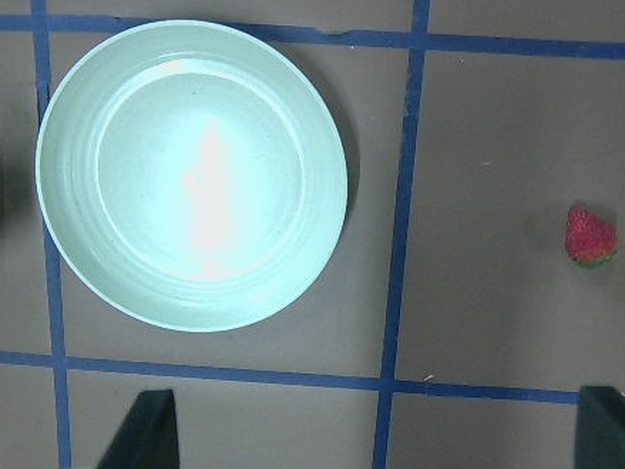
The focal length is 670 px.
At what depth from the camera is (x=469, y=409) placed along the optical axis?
0.476 metres

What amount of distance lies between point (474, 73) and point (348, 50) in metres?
0.080

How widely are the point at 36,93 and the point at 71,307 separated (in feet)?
0.486

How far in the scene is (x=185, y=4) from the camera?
0.414m

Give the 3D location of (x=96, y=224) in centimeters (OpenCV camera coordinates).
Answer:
(-14.3, -0.7, 44.3)

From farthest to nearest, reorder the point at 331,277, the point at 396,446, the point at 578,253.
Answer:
the point at 396,446 → the point at 331,277 → the point at 578,253

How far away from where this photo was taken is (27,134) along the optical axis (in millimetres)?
443

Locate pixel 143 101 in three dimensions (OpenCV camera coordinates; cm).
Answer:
(-10.7, -8.4, 42.4)

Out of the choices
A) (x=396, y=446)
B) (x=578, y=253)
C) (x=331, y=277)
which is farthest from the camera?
(x=396, y=446)

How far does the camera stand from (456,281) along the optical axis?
450mm

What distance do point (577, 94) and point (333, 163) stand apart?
15.8 centimetres

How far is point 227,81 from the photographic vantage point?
0.416m

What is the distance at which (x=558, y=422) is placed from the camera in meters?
0.474

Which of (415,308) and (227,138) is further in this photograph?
(415,308)

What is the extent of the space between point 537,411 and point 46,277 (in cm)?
36.0

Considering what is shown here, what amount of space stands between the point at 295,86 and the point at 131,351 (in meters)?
0.224

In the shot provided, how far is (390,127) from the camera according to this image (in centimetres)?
42.5

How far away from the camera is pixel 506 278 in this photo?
448mm

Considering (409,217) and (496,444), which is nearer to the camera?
(409,217)

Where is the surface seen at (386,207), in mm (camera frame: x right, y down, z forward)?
(49, -18, 440)

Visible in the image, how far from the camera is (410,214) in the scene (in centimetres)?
44.0

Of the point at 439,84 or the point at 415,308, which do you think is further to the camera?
the point at 415,308

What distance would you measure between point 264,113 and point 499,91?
0.485 feet
